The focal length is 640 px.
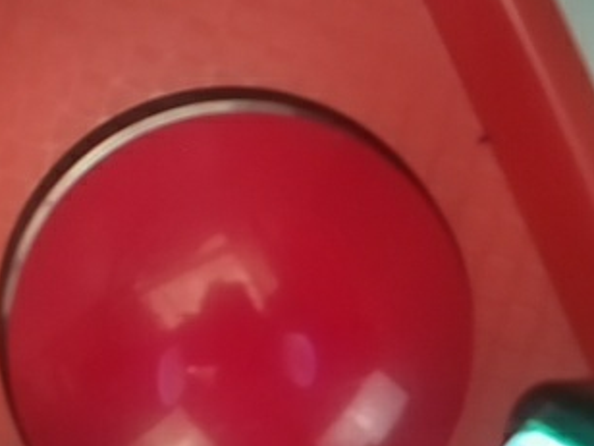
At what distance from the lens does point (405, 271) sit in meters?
0.098

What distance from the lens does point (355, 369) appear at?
95mm

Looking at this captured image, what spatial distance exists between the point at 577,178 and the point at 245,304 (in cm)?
7.0

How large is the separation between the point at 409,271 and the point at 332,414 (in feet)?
0.081

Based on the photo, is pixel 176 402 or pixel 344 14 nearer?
pixel 176 402

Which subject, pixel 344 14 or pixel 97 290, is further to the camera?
pixel 344 14

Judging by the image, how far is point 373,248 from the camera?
0.317 feet

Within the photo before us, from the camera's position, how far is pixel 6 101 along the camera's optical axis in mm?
123

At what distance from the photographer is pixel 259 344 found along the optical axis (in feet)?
0.303

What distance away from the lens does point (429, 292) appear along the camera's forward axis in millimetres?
100

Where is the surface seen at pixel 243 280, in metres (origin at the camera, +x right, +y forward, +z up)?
(-0.008, 0.092, -0.008)

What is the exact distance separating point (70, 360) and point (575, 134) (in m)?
0.097

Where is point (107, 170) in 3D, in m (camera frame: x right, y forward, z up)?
(-0.028, 0.093, 0.008)

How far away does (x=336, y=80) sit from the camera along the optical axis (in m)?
0.133

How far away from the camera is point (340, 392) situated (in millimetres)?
94

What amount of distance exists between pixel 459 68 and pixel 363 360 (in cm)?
7.1

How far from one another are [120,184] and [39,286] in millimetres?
19

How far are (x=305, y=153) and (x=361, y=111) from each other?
4.2cm

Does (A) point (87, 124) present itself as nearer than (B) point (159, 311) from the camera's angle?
No

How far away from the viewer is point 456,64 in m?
0.136

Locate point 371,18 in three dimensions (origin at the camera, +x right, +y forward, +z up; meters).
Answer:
(0.015, 0.134, 0.043)
